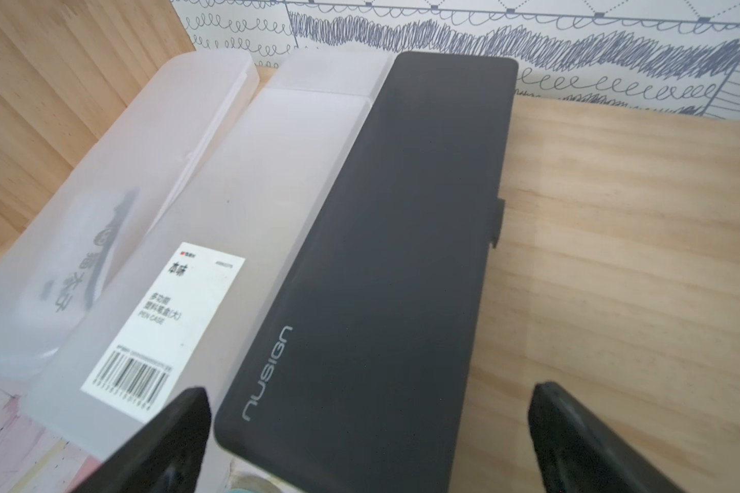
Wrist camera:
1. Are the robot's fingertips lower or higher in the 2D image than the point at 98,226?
lower
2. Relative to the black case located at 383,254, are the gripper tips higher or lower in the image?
lower
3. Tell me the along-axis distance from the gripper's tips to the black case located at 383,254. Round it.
4 cm
